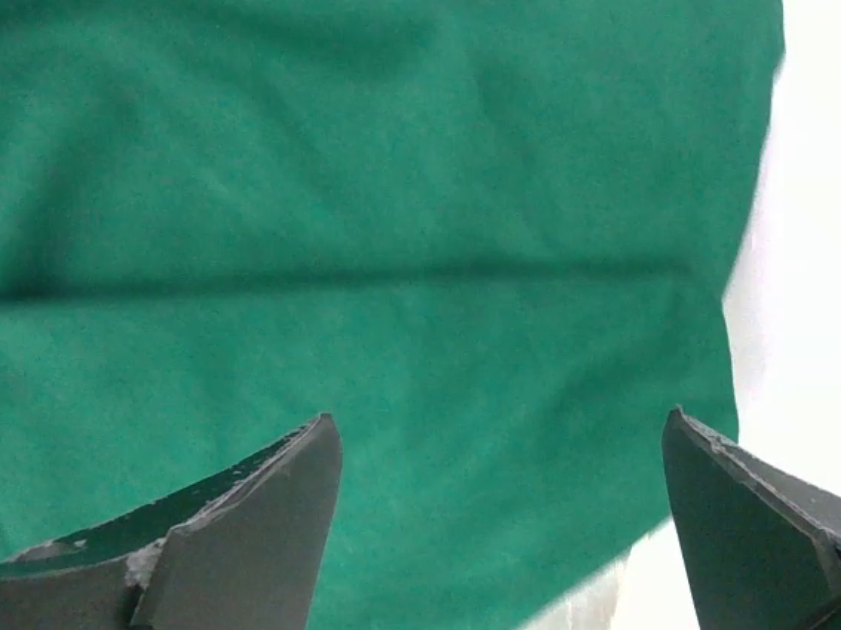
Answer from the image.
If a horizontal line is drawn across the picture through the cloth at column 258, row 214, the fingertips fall below it.
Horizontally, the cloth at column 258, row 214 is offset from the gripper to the left.
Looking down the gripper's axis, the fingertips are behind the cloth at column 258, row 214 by 11.2 cm.
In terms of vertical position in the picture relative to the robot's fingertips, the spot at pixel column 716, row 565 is further down.
